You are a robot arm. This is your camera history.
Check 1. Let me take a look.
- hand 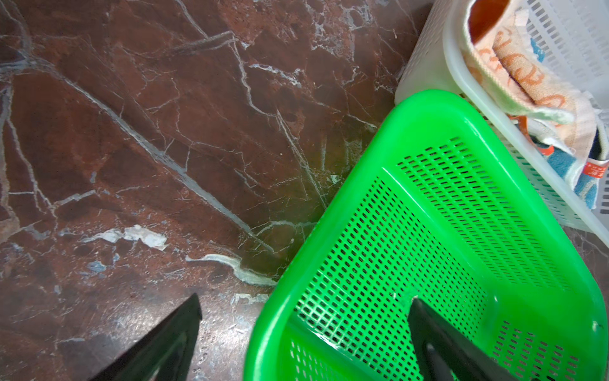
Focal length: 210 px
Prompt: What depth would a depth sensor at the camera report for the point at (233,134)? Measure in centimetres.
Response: 20.5 centimetres

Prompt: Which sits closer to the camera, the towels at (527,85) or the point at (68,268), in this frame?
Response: The point at (68,268)

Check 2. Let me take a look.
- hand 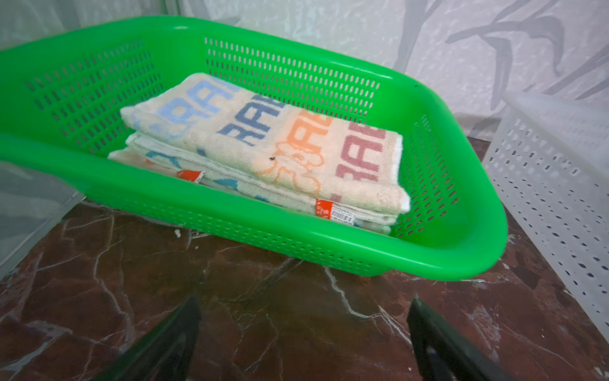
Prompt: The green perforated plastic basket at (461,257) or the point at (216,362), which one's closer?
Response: The green perforated plastic basket at (461,257)

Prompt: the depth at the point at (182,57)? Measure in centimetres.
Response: 29.1 centimetres

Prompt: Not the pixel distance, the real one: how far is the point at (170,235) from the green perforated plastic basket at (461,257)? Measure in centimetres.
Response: 22.1 centimetres

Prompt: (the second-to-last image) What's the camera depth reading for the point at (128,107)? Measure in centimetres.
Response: 17.7 centimetres

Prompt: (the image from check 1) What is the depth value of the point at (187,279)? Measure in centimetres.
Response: 18.7 centimetres

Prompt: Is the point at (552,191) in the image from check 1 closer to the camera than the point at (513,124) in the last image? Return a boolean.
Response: True

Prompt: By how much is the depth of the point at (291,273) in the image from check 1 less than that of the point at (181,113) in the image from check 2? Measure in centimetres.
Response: 9.0 centimetres

